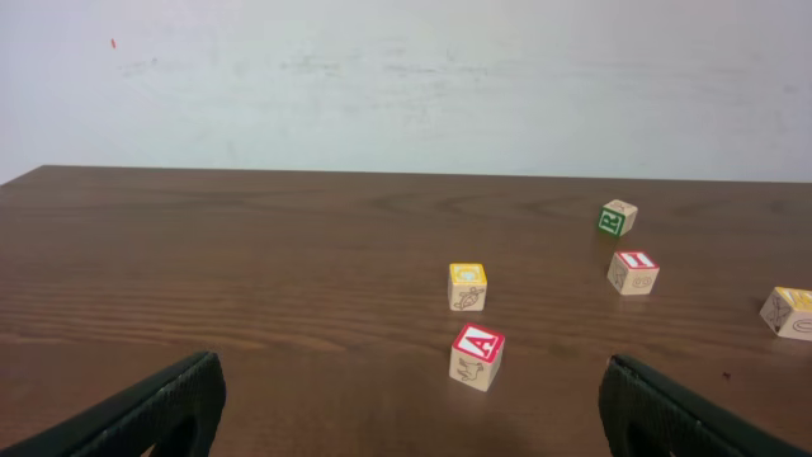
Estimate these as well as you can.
Am I to the right of the block at (477, 348), meaning I should slide left?
1) Yes
2) No
2) No
Is the block at (477, 348) beyond where the jaws end up after a 30 centimeters advance along their pointing direction?
1) No
2) Yes
1) No
